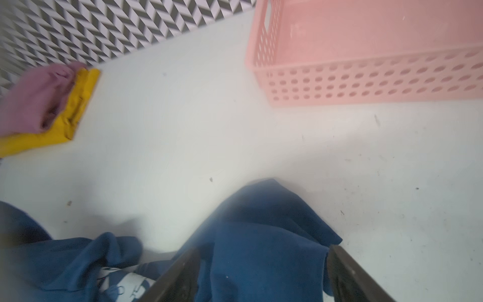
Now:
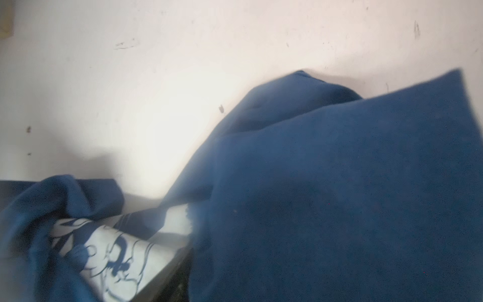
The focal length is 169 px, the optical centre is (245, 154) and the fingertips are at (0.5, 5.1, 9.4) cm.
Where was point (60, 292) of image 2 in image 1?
out of view
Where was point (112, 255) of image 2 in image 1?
[138, 294]
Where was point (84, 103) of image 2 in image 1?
[116, 183]
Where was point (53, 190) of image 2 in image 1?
[103, 243]
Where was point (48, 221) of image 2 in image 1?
[97, 266]
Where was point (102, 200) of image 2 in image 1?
[128, 252]
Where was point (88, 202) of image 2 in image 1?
[120, 253]
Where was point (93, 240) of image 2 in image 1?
[123, 282]
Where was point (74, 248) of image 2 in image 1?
[110, 287]
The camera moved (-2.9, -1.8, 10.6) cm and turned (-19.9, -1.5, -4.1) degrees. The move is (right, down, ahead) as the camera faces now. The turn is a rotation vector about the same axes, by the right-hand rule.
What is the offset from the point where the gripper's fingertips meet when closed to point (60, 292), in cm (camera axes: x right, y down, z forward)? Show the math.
Same point in image 1: out of view, so can't triangulate
Depth by eye ≈ 12.3 cm
Right of the camera ≈ -13.5 cm
Down from the camera ≈ 9.3 cm
Offset = (right, down, depth) − fingertips = (-13.5, 9.3, 12.3) − (0.5, 5.1, 9.4) = (-14.0, 4.2, 2.9) cm
If I closed now, would that point be between the fingertips? no
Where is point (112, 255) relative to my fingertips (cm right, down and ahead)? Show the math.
Same point in image 1: (138, 294)
Lens distortion: small, but non-square pixels can throw off triangulation
Depth by eye ≈ 13.1 cm
Right of the camera ≈ -10.3 cm
Down from the camera ≈ 7.3 cm
Offset = (right, down, depth) − fingertips = (-10.3, 7.3, 13.1) − (0.5, 5.1, 9.4) = (-10.8, 2.2, 3.7) cm
If I closed now, would that point be between the fingertips? no
